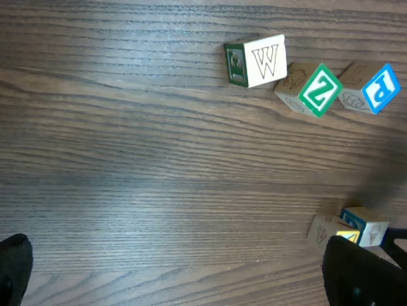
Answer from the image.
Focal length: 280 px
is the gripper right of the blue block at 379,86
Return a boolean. False
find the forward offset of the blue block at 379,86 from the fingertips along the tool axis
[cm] Around 14.9cm.
